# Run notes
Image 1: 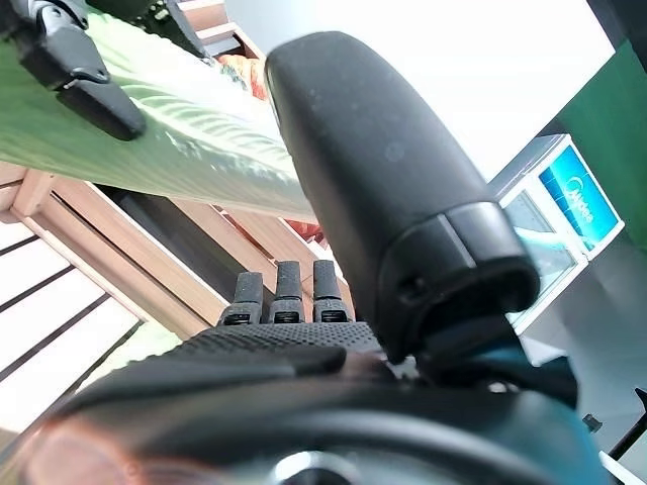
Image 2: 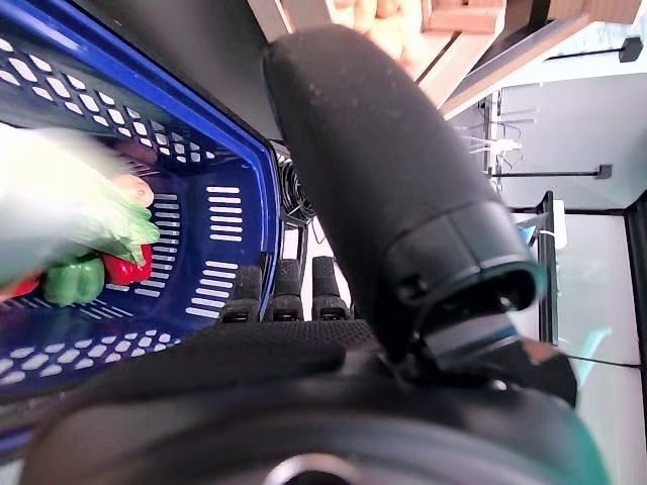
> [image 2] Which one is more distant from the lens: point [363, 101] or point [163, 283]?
point [163, 283]
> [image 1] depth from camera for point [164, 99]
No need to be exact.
approximately 7 in
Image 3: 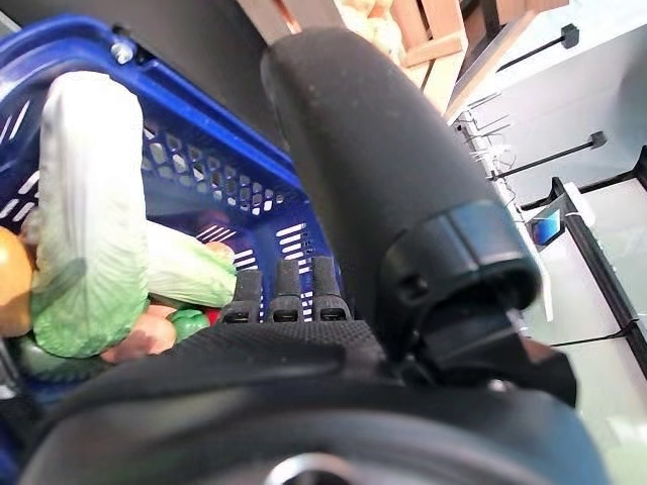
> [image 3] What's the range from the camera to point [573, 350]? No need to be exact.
approximately 57 in
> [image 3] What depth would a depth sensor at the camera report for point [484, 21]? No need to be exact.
approximately 25 in
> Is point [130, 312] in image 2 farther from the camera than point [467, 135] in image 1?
no
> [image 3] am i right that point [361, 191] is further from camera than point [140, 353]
no
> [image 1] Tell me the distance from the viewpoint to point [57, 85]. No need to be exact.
approximately 6 in
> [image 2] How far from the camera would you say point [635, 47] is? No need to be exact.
approximately 38 in
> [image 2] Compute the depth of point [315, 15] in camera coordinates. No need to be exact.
approximately 12 in
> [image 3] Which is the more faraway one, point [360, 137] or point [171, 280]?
point [171, 280]
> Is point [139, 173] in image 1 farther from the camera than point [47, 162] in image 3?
no
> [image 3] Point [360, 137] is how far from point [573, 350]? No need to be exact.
approximately 76 in
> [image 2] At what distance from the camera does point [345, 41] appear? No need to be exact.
approximately 3 in
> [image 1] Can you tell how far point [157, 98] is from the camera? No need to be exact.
approximately 7 in
